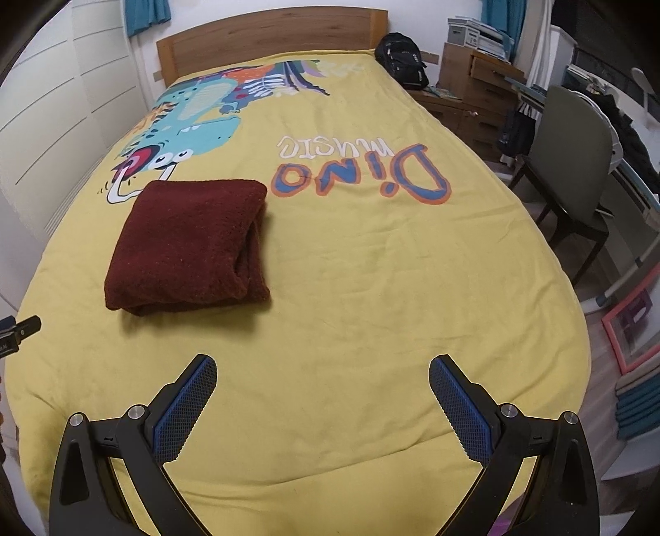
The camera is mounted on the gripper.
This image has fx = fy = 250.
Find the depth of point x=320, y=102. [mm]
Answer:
771 millimetres
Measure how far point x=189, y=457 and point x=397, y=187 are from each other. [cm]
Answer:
53.4 centimetres
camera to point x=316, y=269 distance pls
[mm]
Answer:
356 millimetres
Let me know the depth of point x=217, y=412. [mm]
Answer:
254 millimetres
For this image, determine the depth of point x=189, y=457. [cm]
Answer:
22.0 centimetres
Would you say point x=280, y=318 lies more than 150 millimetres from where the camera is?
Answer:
yes
